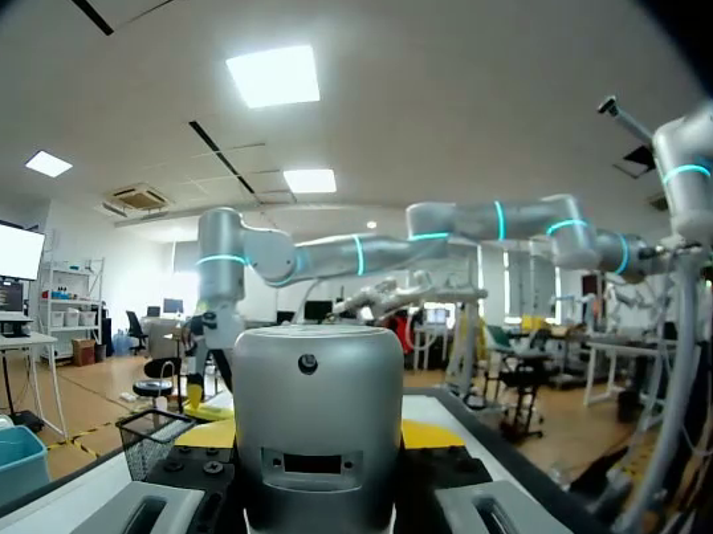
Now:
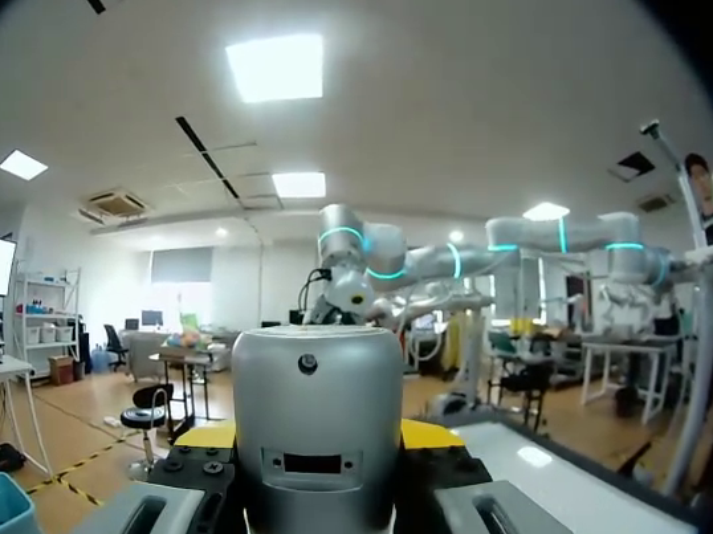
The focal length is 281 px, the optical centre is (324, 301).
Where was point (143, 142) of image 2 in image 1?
[161, 144]
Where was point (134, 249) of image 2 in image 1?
[157, 240]
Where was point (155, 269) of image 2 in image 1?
[177, 259]
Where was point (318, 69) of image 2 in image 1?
[312, 75]
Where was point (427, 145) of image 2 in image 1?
[428, 141]
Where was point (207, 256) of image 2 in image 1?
hidden
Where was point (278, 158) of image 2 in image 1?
[287, 156]
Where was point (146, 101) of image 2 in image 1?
[160, 108]
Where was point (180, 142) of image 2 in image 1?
[195, 143]
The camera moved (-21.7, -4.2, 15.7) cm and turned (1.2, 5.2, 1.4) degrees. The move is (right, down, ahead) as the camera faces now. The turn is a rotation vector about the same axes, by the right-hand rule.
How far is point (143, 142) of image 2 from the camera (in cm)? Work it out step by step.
In image 1: (161, 144)
Lens distortion: too large to triangulate
Estimated depth ≈ 189.3 cm
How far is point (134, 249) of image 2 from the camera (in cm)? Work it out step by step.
In image 1: (157, 240)
Lens distortion: too large to triangulate
Estimated depth ≈ 464.6 cm
